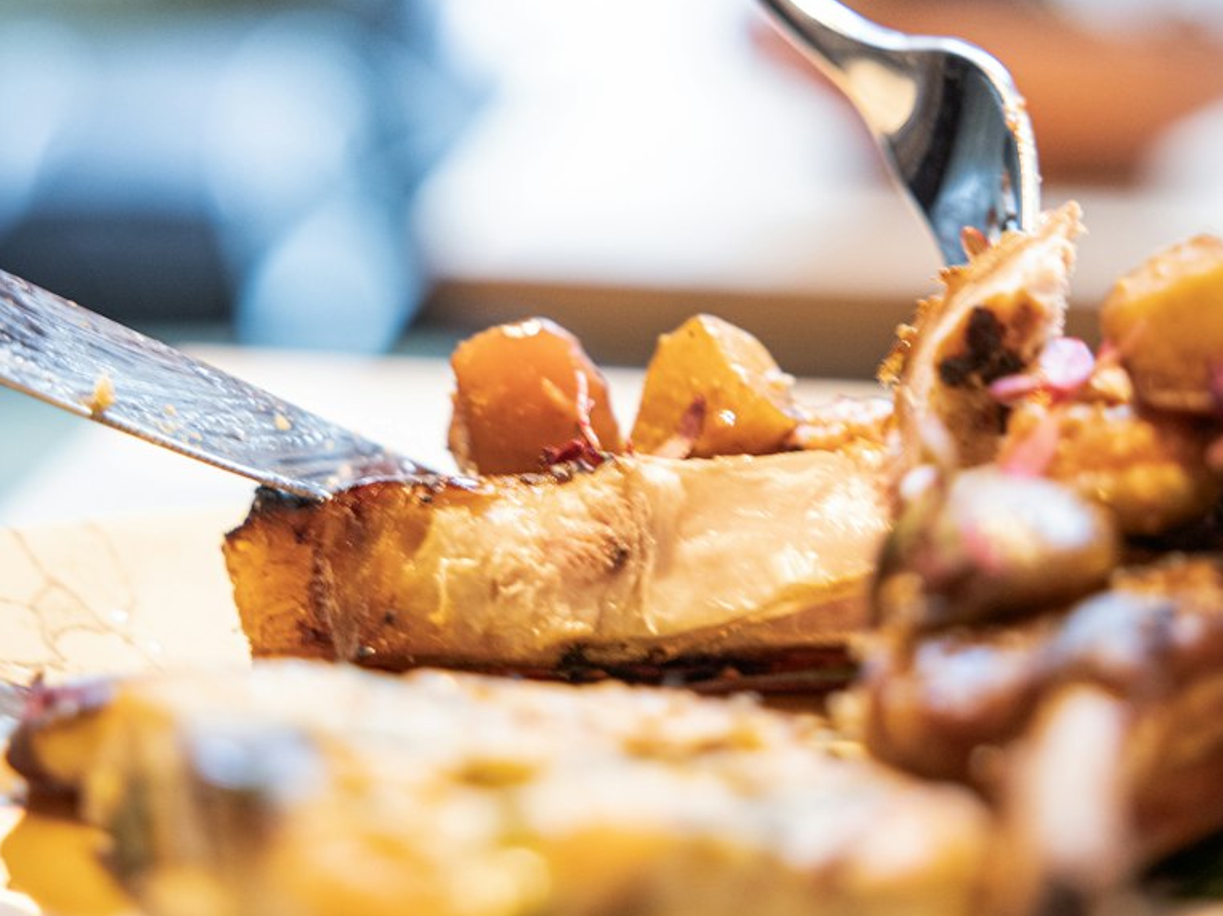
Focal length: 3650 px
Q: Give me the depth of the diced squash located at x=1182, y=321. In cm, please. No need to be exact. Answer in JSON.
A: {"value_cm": 38}
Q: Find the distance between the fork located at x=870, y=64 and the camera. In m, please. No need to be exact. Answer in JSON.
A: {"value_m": 0.50}
